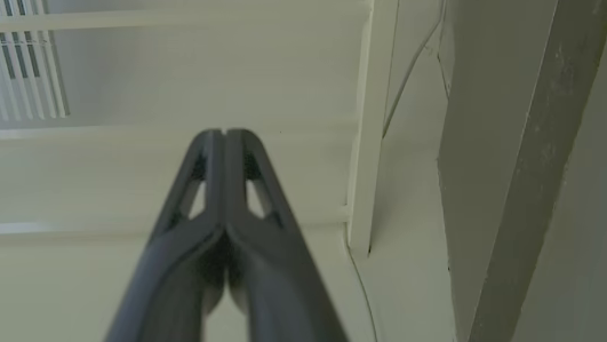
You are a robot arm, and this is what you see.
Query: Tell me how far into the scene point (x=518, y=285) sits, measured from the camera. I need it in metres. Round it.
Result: 0.97 metres
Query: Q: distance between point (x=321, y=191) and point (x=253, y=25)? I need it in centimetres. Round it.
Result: 33 centimetres
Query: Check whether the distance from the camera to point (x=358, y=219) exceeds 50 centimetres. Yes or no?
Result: Yes
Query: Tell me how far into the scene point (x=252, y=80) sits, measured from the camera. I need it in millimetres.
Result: 1081 millimetres
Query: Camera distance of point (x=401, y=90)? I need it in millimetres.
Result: 1078 millimetres
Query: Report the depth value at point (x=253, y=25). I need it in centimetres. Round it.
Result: 103 centimetres
